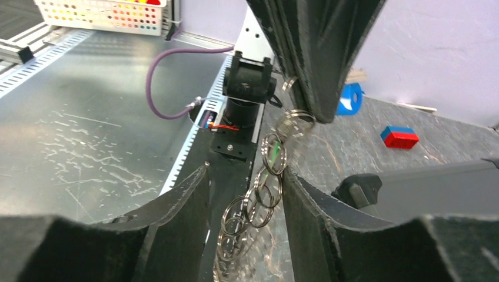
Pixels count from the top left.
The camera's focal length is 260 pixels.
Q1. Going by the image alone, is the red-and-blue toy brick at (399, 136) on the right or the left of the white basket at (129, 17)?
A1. right

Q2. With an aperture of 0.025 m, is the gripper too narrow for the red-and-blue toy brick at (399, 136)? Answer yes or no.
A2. yes

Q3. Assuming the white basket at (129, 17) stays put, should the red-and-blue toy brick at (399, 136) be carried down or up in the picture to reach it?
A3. up

